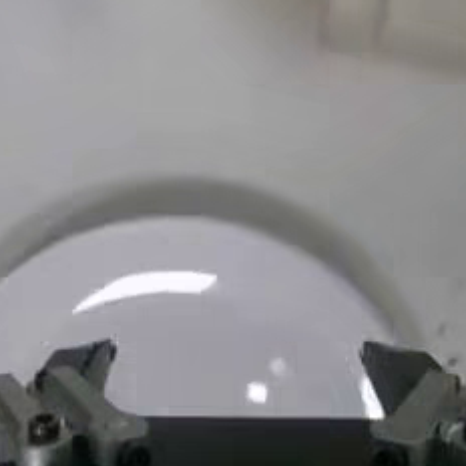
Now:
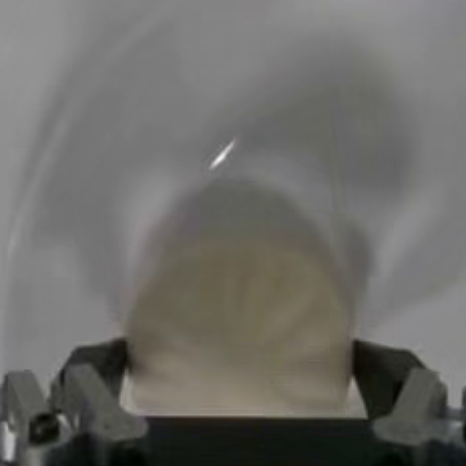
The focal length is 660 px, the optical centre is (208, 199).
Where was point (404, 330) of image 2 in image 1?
hidden
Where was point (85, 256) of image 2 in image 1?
out of view
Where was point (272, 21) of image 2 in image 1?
[58, 287]
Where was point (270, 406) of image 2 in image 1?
out of view
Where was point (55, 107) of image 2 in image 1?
out of view
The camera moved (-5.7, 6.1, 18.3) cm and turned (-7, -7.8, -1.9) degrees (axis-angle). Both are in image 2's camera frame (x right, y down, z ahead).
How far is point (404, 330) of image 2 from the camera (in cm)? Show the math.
In image 1: hidden, so can't triangulate
Depth by eye: about 24.2 cm
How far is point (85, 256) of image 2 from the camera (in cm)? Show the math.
In image 1: out of view, so can't triangulate
Depth by eye: about 23.4 cm
